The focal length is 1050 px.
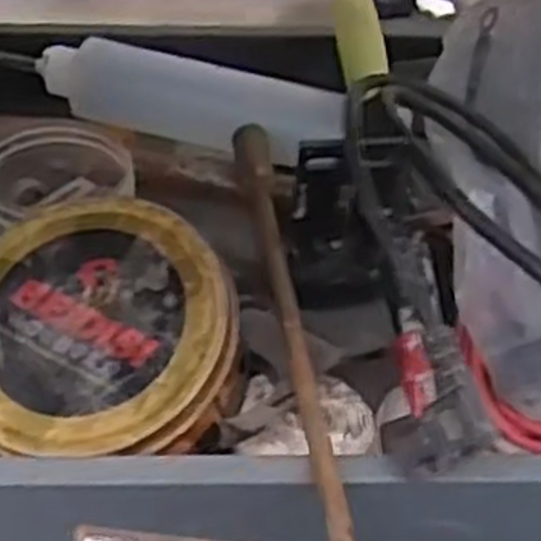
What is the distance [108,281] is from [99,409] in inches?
2.39

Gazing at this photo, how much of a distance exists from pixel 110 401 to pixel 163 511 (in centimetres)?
13.5

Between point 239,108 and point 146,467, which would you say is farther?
point 239,108

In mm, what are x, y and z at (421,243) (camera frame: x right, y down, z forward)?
(76, -13, 535)

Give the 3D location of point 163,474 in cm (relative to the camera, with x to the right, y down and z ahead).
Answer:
(-4.2, 8.0, 40.6)

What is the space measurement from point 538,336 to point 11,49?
0.374m

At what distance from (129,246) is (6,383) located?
0.262ft

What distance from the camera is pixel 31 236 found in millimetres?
470

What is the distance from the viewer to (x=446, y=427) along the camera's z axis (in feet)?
1.288

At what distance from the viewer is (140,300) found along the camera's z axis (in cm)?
44.5

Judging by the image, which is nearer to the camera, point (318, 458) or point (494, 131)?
point (318, 458)

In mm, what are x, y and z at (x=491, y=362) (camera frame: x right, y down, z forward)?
(100, 42, 478)

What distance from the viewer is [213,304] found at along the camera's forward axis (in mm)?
438

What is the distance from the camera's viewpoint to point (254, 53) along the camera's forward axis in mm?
633

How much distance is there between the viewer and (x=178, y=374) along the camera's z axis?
420 millimetres

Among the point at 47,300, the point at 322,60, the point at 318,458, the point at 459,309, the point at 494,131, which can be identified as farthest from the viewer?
the point at 322,60

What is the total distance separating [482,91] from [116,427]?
0.963ft

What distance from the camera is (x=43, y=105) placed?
2.104 ft

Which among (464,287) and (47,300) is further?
(464,287)

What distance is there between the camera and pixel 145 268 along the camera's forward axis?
1.485 feet

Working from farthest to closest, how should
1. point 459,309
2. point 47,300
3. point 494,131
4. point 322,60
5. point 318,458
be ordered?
point 322,60 → point 494,131 → point 459,309 → point 47,300 → point 318,458

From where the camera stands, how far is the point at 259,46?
2.089 feet

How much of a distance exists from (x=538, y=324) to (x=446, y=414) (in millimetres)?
109
